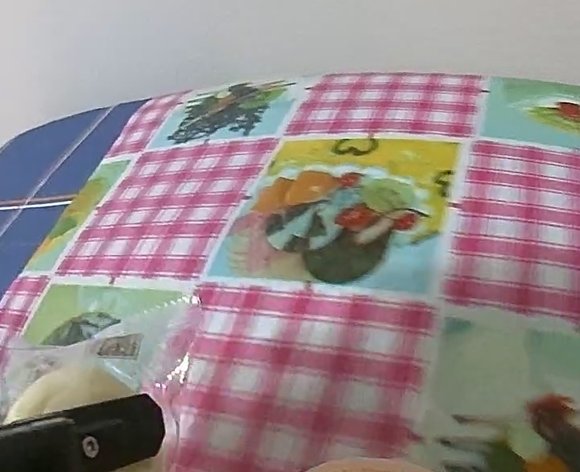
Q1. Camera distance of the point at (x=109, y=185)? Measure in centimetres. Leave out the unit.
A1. 37.2

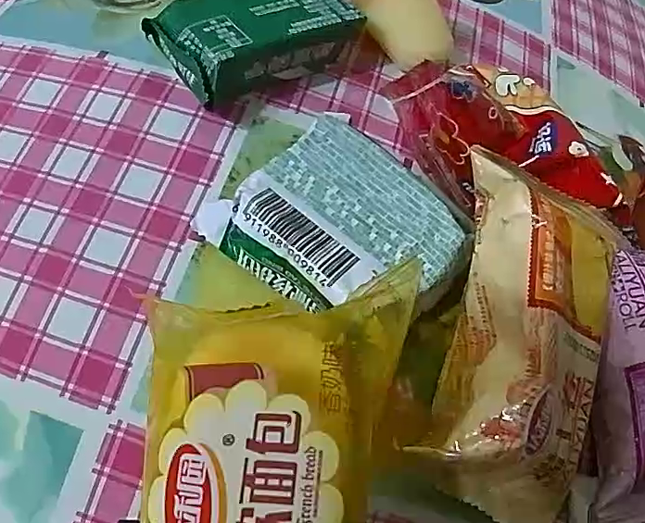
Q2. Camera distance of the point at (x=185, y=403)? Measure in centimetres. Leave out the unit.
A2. 9.4

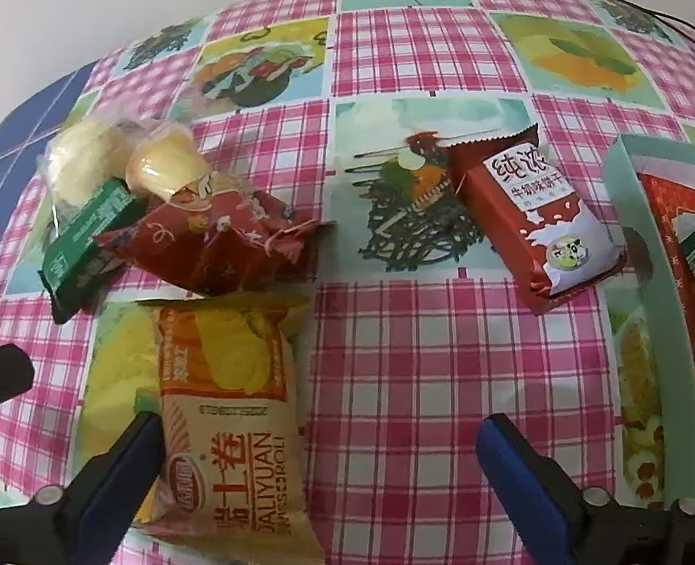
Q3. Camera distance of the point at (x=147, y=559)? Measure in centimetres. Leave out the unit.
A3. 11.5

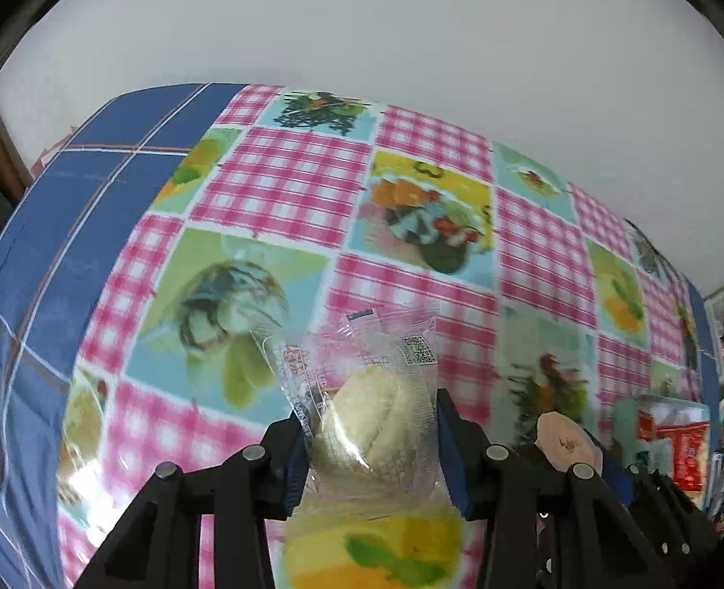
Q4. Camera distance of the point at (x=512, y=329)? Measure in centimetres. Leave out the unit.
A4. 20.6

